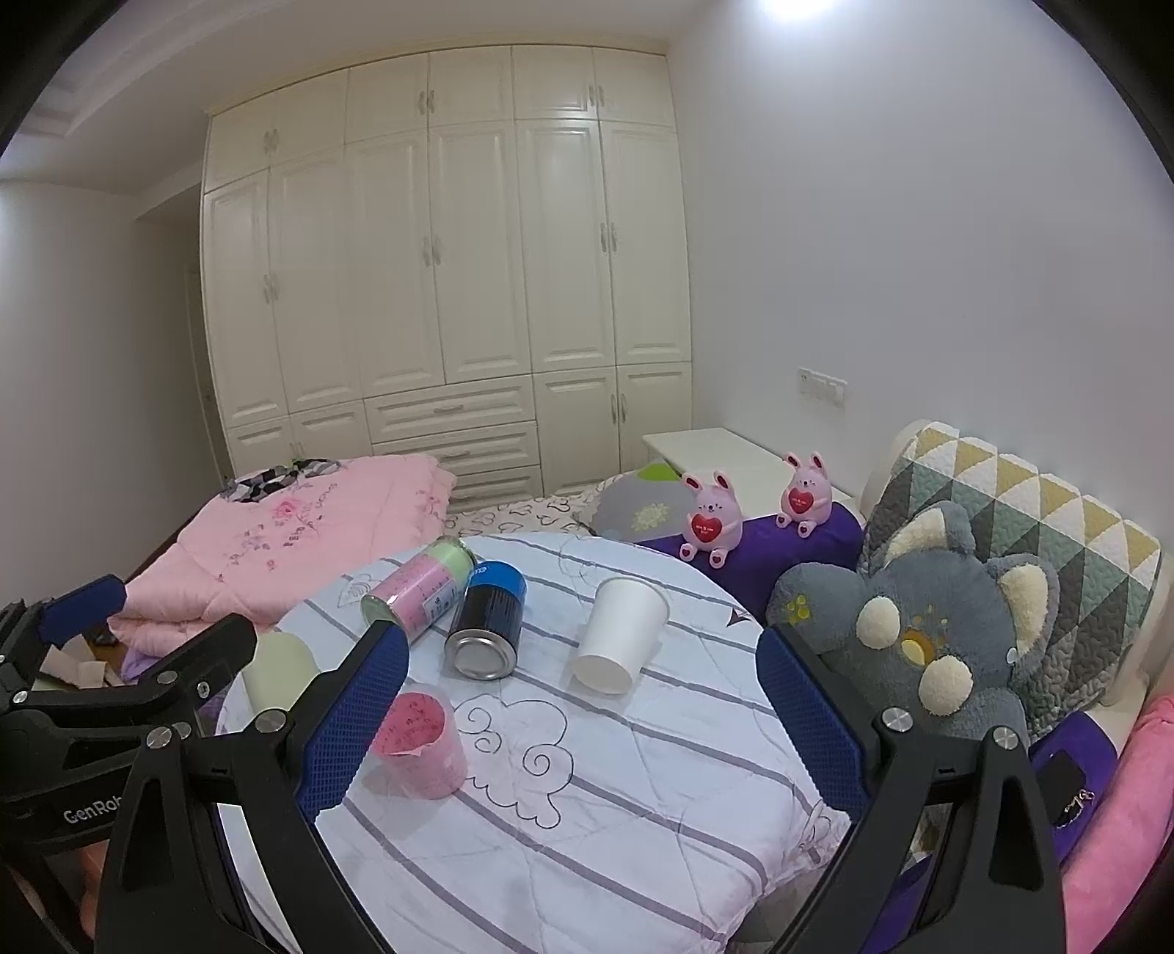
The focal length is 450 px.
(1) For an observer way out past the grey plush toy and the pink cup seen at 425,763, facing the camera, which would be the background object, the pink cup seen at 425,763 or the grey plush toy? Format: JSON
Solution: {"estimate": "the pink cup"}
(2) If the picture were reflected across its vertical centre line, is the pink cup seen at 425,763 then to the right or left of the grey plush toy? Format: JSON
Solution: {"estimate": "right"}
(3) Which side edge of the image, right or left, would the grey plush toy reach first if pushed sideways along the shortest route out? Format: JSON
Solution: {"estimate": "right"}
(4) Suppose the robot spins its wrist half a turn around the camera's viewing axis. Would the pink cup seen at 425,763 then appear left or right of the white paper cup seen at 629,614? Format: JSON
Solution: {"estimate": "right"}
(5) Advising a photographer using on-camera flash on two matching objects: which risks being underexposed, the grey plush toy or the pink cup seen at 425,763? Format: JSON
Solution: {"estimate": "the grey plush toy"}
